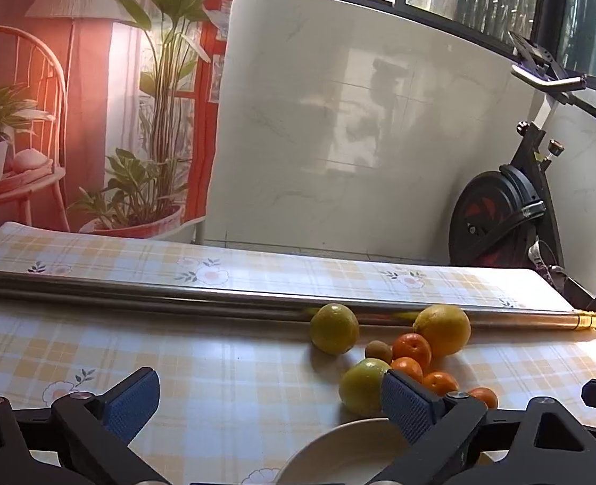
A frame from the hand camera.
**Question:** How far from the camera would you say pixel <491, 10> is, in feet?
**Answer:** 5 feet

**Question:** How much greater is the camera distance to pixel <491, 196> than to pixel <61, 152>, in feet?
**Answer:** 2 feet

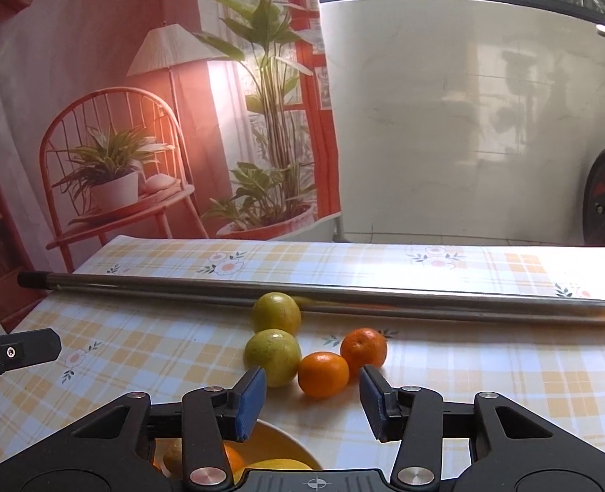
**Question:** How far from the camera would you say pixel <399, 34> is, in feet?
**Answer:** 4 feet

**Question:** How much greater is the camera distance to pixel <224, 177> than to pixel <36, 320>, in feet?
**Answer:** 2 feet

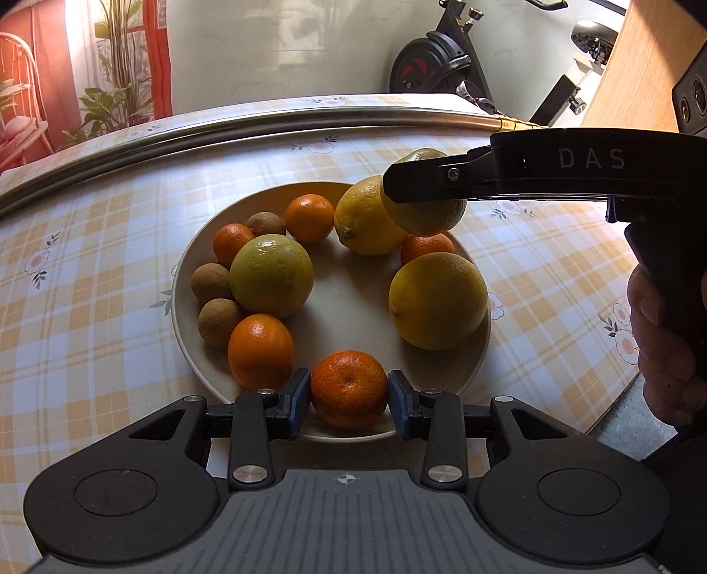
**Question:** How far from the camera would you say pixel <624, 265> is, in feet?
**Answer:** 1 foot

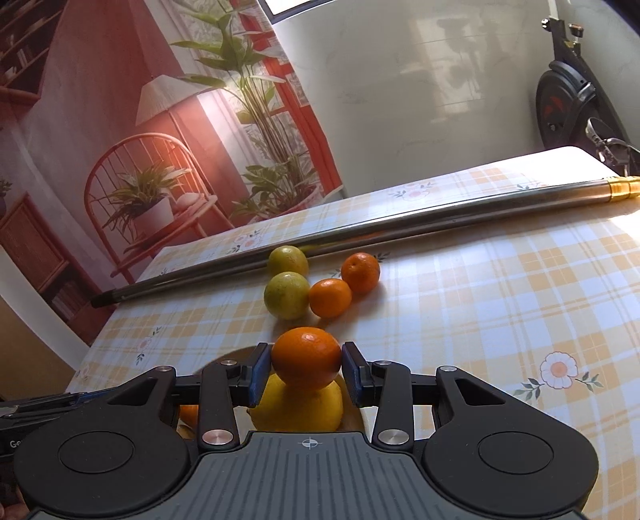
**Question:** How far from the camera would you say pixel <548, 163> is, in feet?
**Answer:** 1 foot

